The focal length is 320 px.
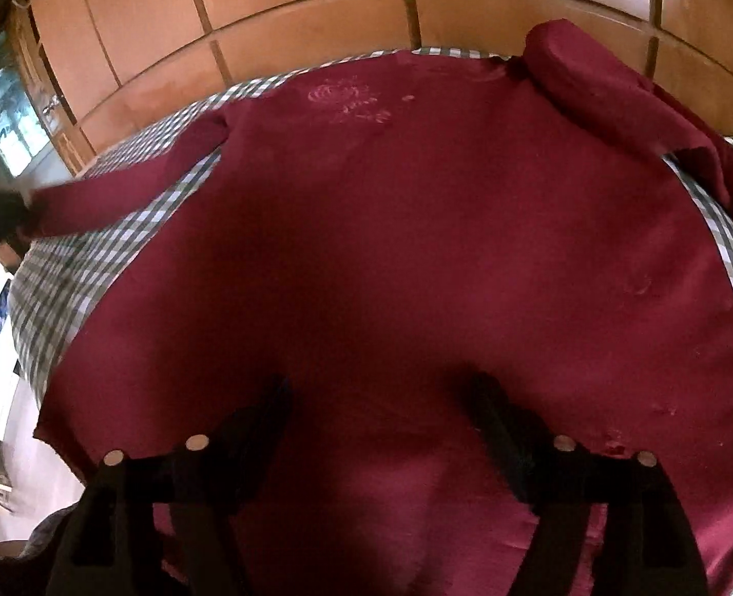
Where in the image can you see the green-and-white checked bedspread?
[70,286]

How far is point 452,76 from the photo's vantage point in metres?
0.244

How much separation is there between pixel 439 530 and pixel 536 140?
0.766ft

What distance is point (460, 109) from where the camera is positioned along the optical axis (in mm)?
209

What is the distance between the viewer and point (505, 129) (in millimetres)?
186

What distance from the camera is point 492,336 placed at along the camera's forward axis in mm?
123

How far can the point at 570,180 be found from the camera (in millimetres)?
158

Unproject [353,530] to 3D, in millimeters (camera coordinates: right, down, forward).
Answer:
(-5, 83, 90)

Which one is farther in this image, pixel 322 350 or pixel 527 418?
pixel 322 350

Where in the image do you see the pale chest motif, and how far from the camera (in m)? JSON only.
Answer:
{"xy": [349, 101], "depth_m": 0.244}

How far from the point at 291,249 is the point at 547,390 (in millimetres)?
142

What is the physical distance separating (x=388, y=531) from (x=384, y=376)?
61 mm

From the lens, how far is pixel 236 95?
1.307ft

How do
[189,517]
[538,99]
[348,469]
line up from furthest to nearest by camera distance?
[538,99] > [348,469] > [189,517]

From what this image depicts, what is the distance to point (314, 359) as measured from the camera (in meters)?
0.130

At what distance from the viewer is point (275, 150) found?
22.2cm

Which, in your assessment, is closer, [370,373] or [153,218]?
[370,373]

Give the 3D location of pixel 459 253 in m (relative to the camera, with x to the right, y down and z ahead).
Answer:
(0.045, -0.022, 0.145)

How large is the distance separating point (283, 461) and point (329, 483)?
2.1cm
